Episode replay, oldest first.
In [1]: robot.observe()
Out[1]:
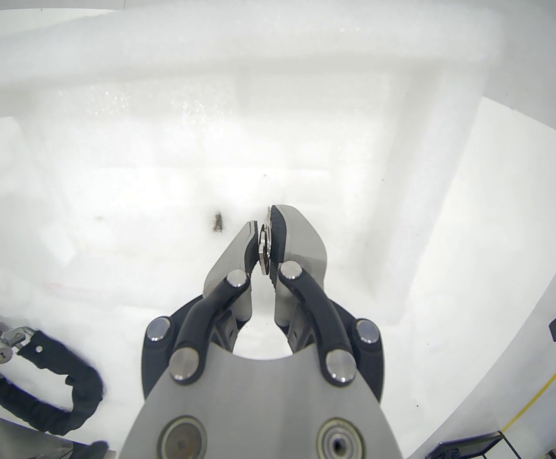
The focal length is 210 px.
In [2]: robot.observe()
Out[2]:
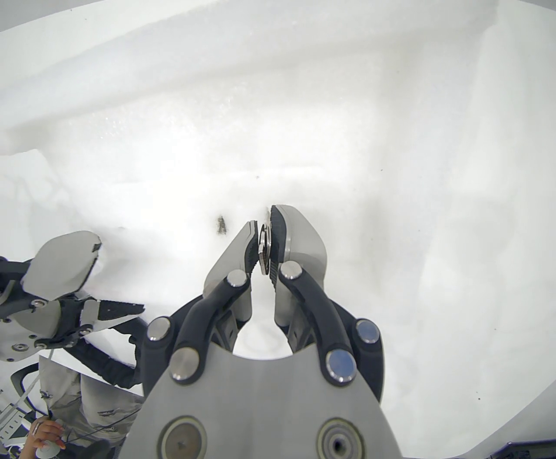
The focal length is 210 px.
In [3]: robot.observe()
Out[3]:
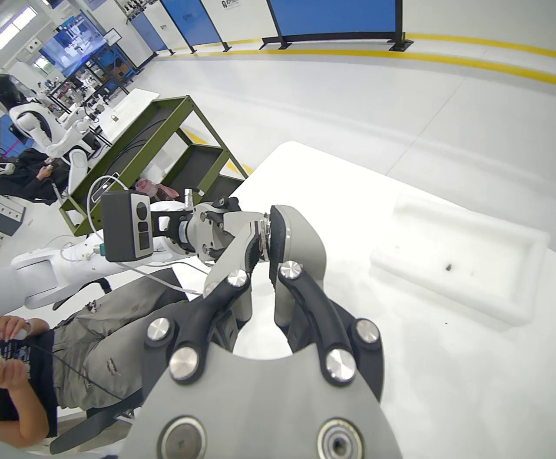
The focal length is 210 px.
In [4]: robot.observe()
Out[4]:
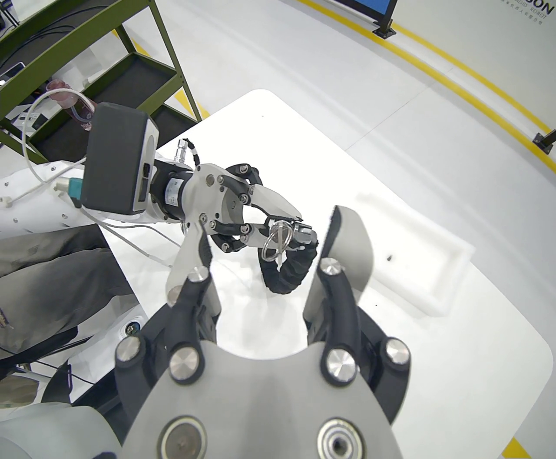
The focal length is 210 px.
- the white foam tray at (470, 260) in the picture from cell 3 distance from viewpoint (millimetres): 352
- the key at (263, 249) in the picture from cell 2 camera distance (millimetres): 116
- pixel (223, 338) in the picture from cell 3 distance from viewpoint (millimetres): 78
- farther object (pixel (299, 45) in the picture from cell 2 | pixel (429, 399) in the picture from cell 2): pixel (429, 399) in the picture from cell 2
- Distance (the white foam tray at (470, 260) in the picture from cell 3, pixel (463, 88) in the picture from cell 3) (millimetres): 1636
